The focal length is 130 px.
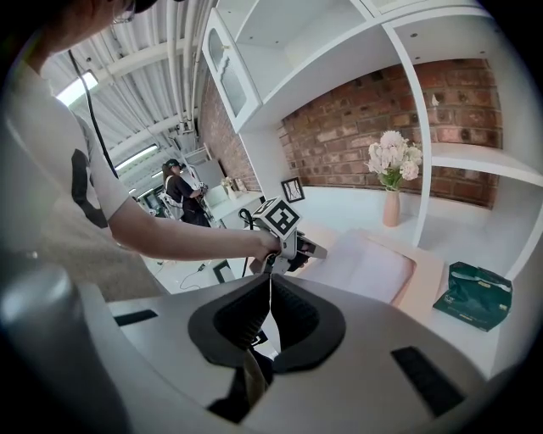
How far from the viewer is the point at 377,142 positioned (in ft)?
1.240

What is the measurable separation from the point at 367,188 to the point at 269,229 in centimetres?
54.3

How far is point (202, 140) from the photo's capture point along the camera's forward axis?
2.895 metres

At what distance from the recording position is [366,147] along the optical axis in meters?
0.424

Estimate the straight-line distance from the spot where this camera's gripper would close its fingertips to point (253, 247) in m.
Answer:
0.145

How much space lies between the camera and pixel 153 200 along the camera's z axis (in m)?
3.230

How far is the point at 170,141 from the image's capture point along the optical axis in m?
2.865

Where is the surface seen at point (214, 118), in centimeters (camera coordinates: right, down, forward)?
(-87.3, -144.1, 158.4)

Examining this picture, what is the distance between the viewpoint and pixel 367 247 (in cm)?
31.6

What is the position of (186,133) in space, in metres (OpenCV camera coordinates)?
(-2.190, -2.047, 2.609)

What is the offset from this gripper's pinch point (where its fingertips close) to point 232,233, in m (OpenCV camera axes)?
(-0.072, -0.013, 0.144)

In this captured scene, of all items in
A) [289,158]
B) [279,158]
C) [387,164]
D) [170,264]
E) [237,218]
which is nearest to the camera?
[387,164]

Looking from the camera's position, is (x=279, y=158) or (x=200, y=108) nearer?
(x=279, y=158)

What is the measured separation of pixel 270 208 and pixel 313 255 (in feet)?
0.471

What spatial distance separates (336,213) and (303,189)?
0.297m

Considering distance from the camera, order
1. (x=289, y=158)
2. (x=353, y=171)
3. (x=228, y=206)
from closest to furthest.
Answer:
1. (x=353, y=171)
2. (x=289, y=158)
3. (x=228, y=206)

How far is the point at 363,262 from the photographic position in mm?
285

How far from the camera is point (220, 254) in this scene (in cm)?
23.7

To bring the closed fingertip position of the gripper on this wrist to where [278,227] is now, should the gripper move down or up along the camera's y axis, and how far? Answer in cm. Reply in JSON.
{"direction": "up", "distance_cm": 2.7}

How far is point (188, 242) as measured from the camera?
0.714 feet

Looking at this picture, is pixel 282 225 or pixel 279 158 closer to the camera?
pixel 282 225

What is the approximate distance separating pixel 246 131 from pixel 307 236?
2.008 feet

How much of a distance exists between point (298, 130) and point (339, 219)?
1.789 ft

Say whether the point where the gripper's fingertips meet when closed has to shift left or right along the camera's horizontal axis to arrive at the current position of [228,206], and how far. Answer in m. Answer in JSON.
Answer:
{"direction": "left", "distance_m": 0.507}

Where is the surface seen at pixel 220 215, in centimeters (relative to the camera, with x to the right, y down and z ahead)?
(-53.6, 2.3, 127.5)

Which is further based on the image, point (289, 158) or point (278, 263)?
point (289, 158)

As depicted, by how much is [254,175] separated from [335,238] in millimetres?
1261
